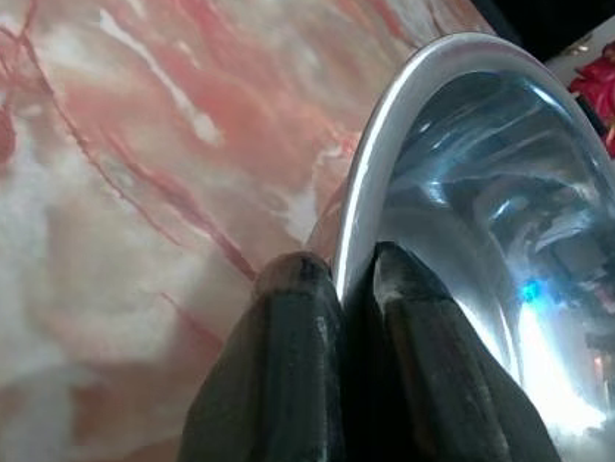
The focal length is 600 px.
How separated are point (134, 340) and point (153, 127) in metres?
0.096

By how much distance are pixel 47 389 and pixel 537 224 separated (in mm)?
160

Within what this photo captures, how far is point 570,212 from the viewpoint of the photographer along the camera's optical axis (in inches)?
7.90

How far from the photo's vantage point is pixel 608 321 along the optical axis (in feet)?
0.699

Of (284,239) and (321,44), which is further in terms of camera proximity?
(321,44)

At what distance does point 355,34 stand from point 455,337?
42.1 centimetres

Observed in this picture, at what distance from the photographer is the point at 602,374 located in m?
0.214

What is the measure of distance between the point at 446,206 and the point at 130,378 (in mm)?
110

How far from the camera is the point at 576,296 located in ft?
0.696

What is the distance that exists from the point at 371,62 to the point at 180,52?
0.206 metres

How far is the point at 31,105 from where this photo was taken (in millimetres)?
206

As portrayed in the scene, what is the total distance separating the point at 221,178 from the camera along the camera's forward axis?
0.259 metres

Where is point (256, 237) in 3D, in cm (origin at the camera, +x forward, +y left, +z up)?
(25.7, 2.2, -0.3)

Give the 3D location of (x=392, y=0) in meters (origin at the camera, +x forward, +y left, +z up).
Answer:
(0.575, -0.081, 0.221)

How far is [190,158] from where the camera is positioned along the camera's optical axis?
0.252 m

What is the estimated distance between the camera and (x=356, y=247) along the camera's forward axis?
0.090 m

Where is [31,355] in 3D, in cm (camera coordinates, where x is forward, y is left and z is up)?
(16.4, 7.7, -3.5)

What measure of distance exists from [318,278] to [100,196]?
0.148 meters

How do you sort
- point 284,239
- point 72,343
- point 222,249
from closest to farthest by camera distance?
point 72,343, point 222,249, point 284,239

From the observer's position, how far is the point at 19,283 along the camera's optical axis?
17.2cm

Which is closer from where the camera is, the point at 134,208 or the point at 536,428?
the point at 536,428

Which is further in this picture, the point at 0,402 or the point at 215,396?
the point at 0,402

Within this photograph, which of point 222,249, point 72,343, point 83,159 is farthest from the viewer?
point 222,249
